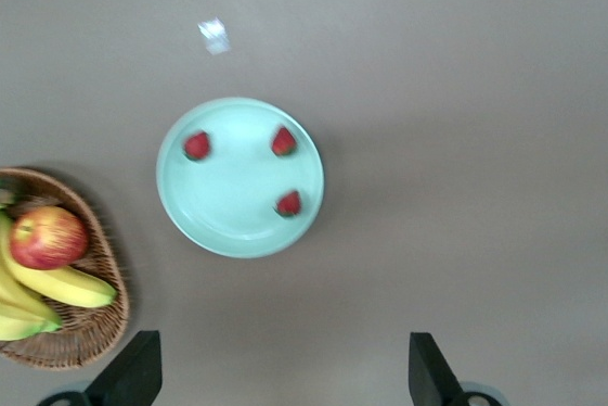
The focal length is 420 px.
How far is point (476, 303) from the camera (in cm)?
59.8
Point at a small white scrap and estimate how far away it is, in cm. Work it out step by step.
Pixel: (214, 36)
Edges: (209, 20), (220, 53)
Size in pixels = sqrt((220 - 209)^2 + (53 - 20)^2) = 35 px
True size ≈ 3.8 cm
Depth = focal length * true size / size in pixels = 420 * 3.8 / 35 = 45.6 cm
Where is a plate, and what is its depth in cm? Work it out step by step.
Pixel: (234, 204)
Edges: (156, 178), (324, 178)
Size in pixels = 324 - 156 = 168 px
True size ≈ 20.3 cm
Depth = focal length * true size / size in pixels = 420 * 20.3 / 168 = 50.8 cm
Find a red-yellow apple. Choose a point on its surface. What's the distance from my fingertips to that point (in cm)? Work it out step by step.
Where the fingertips would meet: at (287, 340), depth ≈ 16.4 cm
Red-yellow apple: at (48, 238), depth ≈ 47.8 cm
Ahead = object depth - fingertip depth = 47.8 - 16.4 = 31.4 cm
Right of the fingertips ≈ -29.4 cm
Down from the fingertips ≈ 0.3 cm
Total distance = sqrt(ahead^2 + right^2 + down^2) = sqrt(31.4^2 + (-29.4)^2 + 0.3^2) = 43.0 cm
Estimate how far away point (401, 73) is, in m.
0.51
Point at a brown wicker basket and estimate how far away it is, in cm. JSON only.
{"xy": [82, 334], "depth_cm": 57.1}
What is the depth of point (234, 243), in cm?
54.0
